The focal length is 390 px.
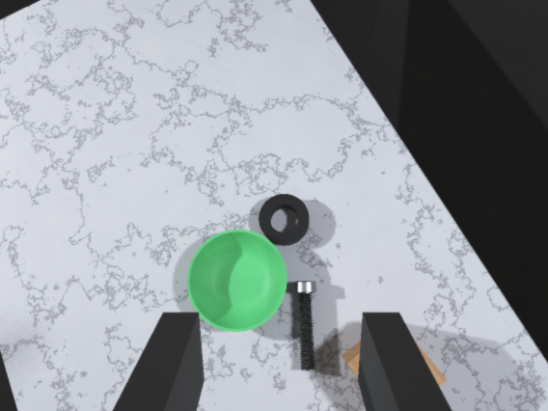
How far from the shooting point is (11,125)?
1.700ft

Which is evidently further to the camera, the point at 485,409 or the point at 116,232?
the point at 116,232

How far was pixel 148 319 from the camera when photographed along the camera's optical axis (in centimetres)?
43.7

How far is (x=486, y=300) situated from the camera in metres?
0.411

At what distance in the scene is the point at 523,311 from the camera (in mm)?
1032

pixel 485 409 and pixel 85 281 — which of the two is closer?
pixel 485 409

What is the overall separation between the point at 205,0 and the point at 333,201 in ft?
1.094

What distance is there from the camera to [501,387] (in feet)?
1.278

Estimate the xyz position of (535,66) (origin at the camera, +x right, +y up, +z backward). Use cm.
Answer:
(41.9, 22.3, -63.3)

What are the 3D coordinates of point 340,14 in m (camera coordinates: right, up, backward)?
(0.243, 0.701, -1.454)

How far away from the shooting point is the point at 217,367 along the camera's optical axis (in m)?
0.418

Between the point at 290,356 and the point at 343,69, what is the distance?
349 millimetres

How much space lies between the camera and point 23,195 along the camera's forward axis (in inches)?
19.31

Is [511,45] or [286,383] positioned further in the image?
[511,45]

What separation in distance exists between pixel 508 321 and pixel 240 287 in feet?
0.933

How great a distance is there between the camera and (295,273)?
0.436 metres

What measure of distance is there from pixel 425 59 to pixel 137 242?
2.553 ft
